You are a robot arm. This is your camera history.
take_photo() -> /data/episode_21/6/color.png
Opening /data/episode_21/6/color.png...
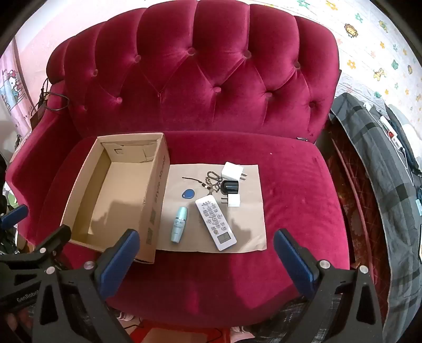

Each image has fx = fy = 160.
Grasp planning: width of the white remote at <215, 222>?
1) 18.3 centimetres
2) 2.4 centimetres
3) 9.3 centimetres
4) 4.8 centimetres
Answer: 4
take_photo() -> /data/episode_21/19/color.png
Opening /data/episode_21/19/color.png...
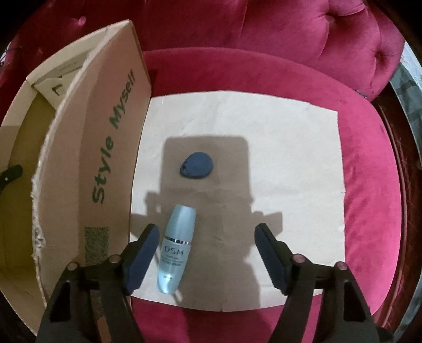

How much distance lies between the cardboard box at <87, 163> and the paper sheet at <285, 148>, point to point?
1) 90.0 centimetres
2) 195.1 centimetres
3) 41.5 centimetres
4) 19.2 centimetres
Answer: 4
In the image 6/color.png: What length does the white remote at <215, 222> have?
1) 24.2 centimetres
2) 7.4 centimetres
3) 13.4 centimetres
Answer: 3
